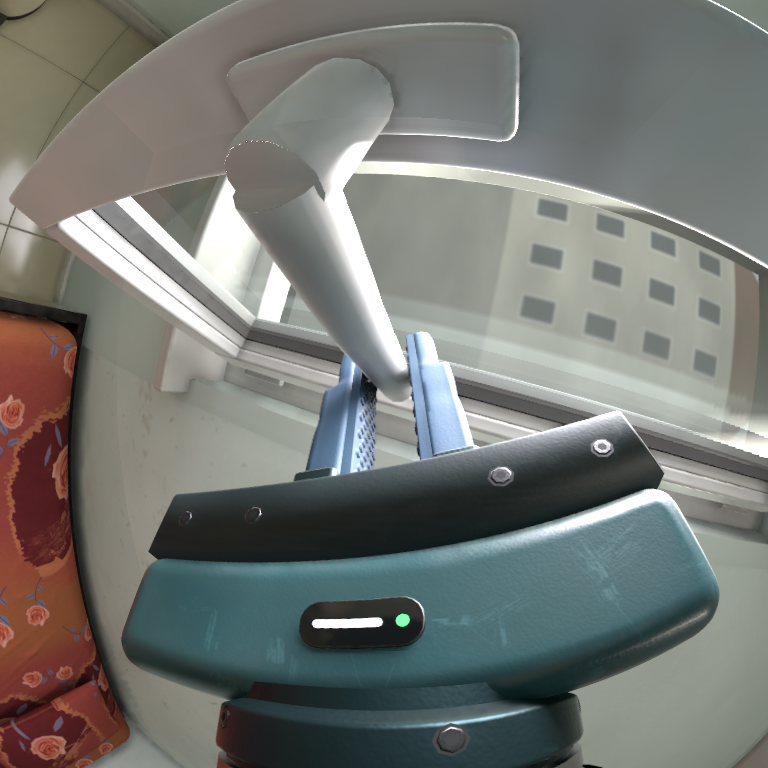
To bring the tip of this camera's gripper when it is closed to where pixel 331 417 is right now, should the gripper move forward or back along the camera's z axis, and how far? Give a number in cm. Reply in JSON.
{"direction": "back", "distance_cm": 4.3}

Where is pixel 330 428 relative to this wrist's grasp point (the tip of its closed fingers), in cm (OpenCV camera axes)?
(-2.0, 2.5, -4.8)

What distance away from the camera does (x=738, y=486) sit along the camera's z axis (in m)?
0.276

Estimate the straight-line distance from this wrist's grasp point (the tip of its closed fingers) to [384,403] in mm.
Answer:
281

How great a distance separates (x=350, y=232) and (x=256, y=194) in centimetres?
1.9

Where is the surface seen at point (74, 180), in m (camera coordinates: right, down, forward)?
(-0.187, -0.123, 0.118)

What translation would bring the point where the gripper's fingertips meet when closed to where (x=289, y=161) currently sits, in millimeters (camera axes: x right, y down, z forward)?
(-17, -21, -112)

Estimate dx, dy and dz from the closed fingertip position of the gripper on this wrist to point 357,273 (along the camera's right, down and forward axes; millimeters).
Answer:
(-9, -12, -85)

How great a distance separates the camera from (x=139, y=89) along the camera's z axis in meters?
0.062

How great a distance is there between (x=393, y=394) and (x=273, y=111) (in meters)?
0.116

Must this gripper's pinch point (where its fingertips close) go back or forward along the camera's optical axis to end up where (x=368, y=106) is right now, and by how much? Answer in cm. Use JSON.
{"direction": "back", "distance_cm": 10.6}

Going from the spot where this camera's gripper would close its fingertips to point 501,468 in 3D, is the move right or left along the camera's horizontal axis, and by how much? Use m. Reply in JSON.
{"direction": "right", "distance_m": 0.018}

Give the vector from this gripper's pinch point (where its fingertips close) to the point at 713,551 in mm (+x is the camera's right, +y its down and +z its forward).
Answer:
(457, 245, 120)

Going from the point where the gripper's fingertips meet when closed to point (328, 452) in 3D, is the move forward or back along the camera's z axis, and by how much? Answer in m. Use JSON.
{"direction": "back", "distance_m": 0.058}

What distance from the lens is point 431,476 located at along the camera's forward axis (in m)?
0.062

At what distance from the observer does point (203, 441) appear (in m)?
0.516

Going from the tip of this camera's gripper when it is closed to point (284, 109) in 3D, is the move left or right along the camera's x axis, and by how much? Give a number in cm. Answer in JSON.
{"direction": "left", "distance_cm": 1.8}

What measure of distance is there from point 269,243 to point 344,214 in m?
0.014

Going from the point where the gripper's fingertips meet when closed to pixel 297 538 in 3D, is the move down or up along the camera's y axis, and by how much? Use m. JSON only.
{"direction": "down", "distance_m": 0.040}

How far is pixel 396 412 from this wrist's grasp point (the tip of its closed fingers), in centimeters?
30.6
